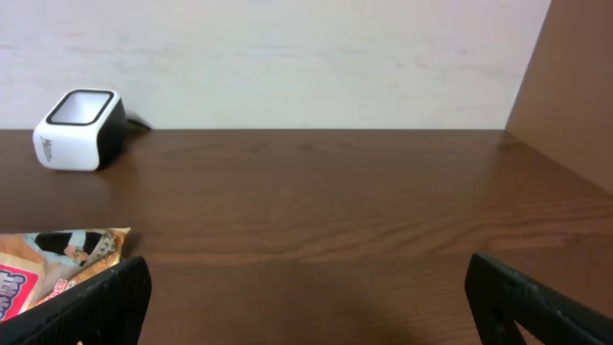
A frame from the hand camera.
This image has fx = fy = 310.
Prompt: What lateral offset separates the candy bar wrapper from the gripper's fingertips?
A. 21.0 cm right
B. 21.0 cm left
Response: B

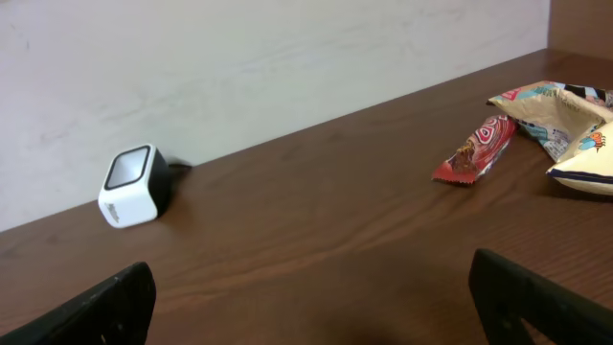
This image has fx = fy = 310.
Prompt: What lateral offset separates the packet near (x=558, y=110) from the gripper's fingertips?
A. 26.3 cm left
B. 26.3 cm right
Response: B

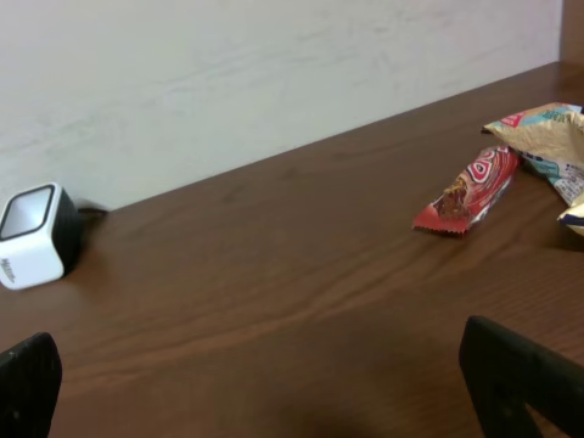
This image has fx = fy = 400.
Prompt: What lateral offset separates the candy wrapper near (x=456, y=211) from the gripper's fingertips?
A. 18.1 cm right
B. 18.1 cm left
Response: A

